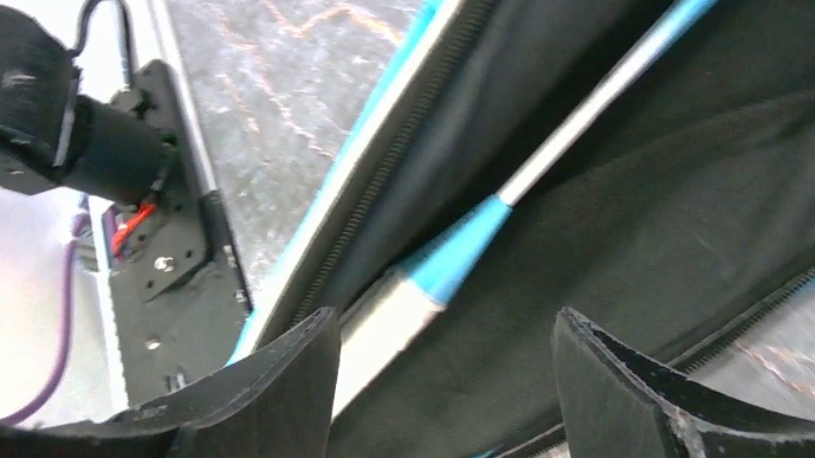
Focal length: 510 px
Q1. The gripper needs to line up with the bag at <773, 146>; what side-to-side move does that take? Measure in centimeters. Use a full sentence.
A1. Centering the tool tip on the bag at <773, 146> calls for a sideways translation of 13.6 cm to the right.

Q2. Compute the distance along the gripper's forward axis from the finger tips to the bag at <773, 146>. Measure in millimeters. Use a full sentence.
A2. Projected onto the approach axis, the distance from the fingertips to the bag at <773, 146> comes to 90 mm.

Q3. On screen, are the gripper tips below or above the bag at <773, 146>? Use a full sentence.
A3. The gripper tips appear below the bag at <773, 146> in the image.

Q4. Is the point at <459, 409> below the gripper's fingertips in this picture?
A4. Yes.

